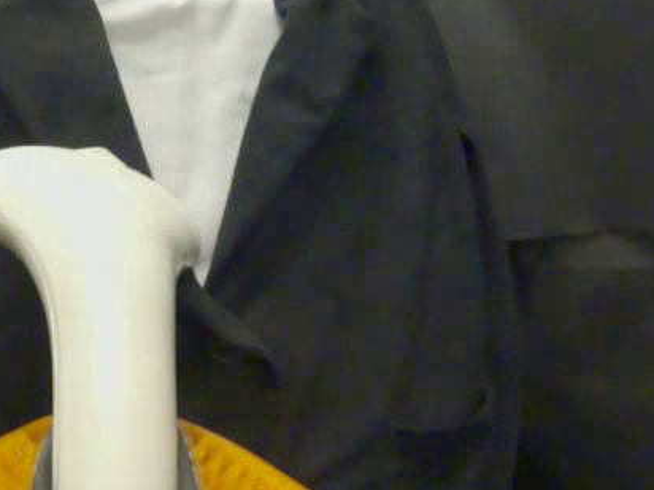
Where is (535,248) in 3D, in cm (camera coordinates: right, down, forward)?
(27.4, 0.8, 61.2)

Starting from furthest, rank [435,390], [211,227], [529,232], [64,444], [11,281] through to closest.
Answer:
[529,232]
[435,390]
[211,227]
[11,281]
[64,444]

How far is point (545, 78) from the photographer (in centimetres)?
55.6

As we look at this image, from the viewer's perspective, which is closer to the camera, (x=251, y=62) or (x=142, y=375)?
(x=142, y=375)

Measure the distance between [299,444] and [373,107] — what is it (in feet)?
0.75

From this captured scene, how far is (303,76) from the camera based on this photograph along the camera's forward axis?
0.27m

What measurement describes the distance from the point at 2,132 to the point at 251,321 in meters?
0.16

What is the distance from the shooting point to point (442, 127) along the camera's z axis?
1.118ft

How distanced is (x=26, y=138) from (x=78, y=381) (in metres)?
0.16

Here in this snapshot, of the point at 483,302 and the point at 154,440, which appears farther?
the point at 483,302

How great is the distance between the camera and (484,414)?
344 millimetres

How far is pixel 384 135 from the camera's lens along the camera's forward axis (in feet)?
1.02

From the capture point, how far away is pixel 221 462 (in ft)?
0.38

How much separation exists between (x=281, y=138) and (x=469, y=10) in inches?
20.34

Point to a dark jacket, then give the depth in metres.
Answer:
(350, 243), 0.293 metres

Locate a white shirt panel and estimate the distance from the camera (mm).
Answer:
[196, 86], 260 mm

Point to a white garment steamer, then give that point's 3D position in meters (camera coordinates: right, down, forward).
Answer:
[108, 401], at (-0.046, 0.042, 0.103)

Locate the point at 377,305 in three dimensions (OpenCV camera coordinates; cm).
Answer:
(3.1, 4.0, 30.0)

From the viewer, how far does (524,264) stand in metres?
0.63

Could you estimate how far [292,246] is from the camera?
273 mm
